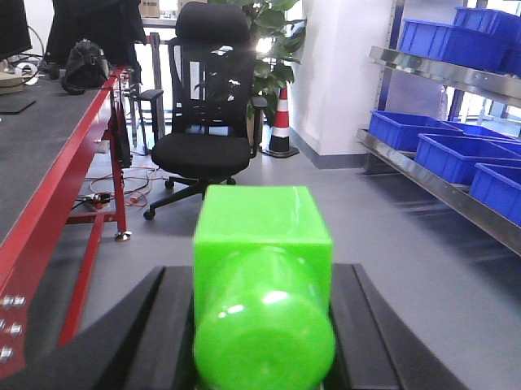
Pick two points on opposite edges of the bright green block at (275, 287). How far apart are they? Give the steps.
Actual span ≈ 3.1 cm
Endpoints: (194, 287), (330, 287)
Span in pixels = 330 − 194 = 136 px
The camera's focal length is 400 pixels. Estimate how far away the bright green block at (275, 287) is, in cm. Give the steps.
Depth = focal length × actual span / span in pixels = 400 × 3.1 / 136 = 9.1 cm
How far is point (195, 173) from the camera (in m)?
1.93
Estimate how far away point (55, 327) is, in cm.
144.6
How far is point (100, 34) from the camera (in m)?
1.99
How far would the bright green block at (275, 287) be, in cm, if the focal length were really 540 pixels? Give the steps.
Depth = focal length × actual span / span in pixels = 540 × 3.1 / 136 = 12.3 cm
